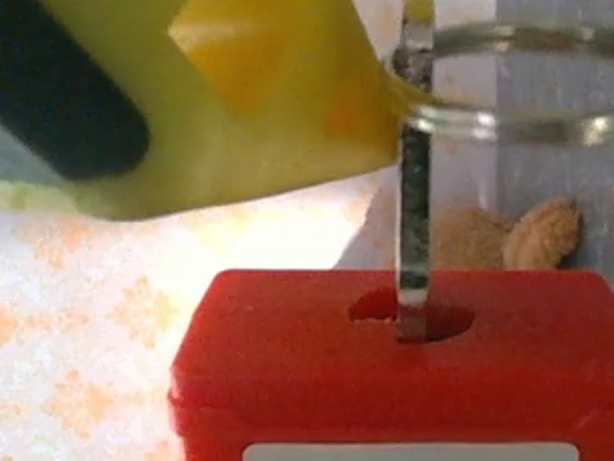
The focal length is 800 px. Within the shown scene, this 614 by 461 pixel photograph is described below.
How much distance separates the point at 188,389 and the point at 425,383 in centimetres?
1.8

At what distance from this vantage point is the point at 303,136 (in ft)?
0.204

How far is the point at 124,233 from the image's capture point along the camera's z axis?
2.066ft

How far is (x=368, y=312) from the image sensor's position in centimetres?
7.1

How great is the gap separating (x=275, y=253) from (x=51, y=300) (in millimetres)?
175

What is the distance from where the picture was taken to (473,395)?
59 mm

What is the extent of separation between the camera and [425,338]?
0.064 m

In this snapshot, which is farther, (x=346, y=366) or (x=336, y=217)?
(x=336, y=217)

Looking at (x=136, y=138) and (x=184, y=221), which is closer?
(x=136, y=138)

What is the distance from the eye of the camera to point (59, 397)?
655 mm

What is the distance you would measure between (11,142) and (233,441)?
1.14 inches

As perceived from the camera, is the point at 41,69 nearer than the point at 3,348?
Yes

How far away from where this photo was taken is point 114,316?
0.643 m

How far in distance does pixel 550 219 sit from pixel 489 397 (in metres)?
0.414

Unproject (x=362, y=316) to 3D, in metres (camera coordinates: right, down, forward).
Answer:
(0.005, 0.008, 0.071)

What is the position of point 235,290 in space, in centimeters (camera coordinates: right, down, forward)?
(-0.6, 0.6, 7.4)

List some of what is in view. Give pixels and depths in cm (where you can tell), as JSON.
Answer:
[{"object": "key ring", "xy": [566, 81]}, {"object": "silver key", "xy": [417, 191], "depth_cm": 6.5}]

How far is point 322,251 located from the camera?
0.640 m
